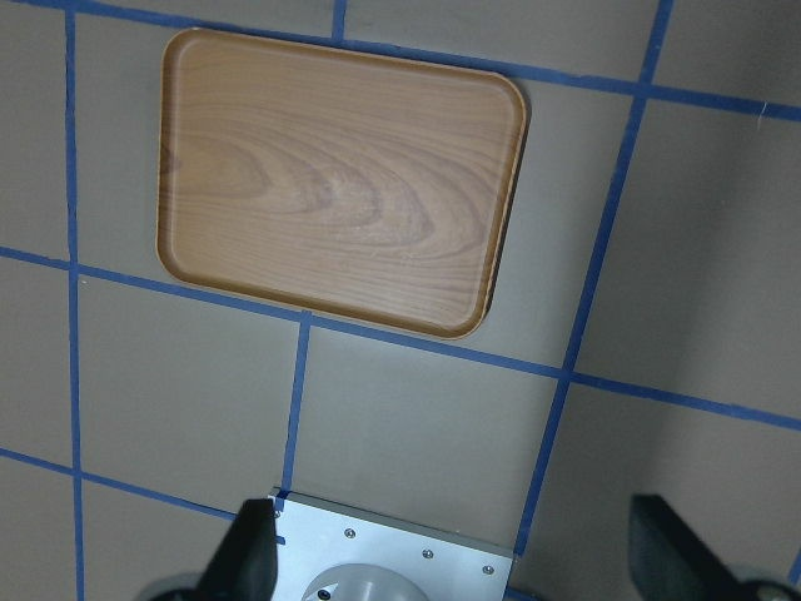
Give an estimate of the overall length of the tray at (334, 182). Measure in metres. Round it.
It comes to about 0.31 metres.
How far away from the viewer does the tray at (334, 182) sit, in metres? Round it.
0.50 metres.
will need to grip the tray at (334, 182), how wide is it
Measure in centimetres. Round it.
Around 22 centimetres, I'd say.
